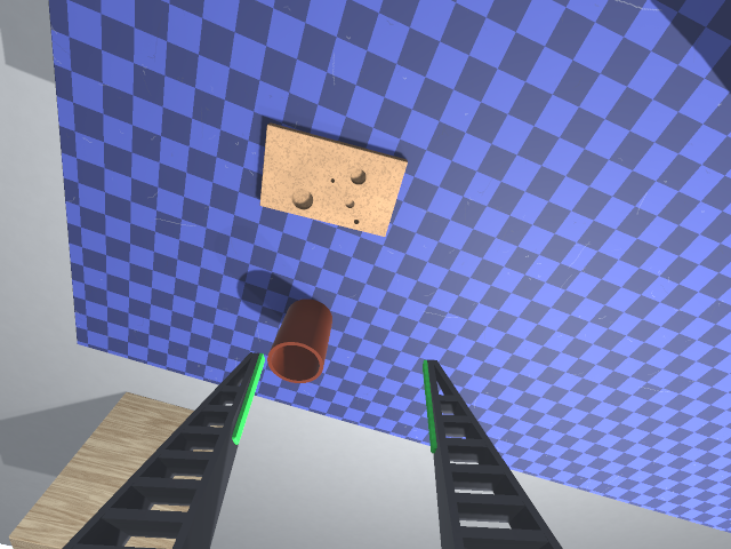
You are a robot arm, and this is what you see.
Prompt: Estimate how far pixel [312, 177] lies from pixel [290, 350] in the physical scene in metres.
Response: 0.202

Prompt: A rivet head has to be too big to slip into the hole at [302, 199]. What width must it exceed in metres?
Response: 0.022

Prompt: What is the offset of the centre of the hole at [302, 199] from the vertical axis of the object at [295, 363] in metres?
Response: 0.157

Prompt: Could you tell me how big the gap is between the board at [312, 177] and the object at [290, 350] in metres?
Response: 0.107

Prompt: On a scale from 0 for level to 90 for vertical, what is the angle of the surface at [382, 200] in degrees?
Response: 0

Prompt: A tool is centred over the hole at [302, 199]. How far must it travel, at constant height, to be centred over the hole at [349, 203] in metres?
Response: 0.047

